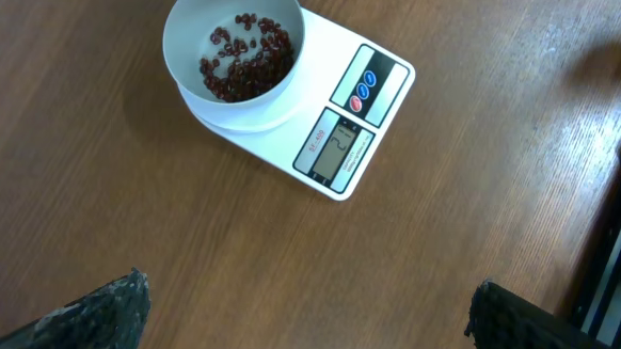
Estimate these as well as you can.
[INFO] the spot at pixel (107, 144) z distance from camera: 14.8 inches.
[INFO] direct distance the spot at pixel (497, 85)–the spot at pixel (399, 16): 4.9 inches.
[INFO] measured distance the spot at pixel (519, 53) to the spot at pixel (502, 298): 13.7 inches.
[INFO] sensor-to-spot at pixel (372, 281) distance: 13.0 inches.
[INFO] the spot at pixel (497, 85) distance from lens: 13.6 inches.
[INFO] the spot at pixel (399, 16) depth value: 14.4 inches.
